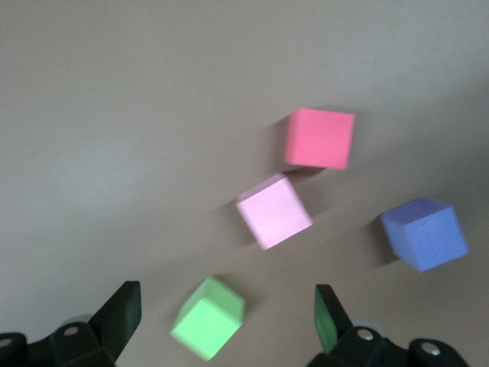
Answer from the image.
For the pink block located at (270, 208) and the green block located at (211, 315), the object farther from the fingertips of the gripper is the green block.
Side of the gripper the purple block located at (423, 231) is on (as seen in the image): right
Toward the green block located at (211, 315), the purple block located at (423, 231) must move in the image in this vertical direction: down.
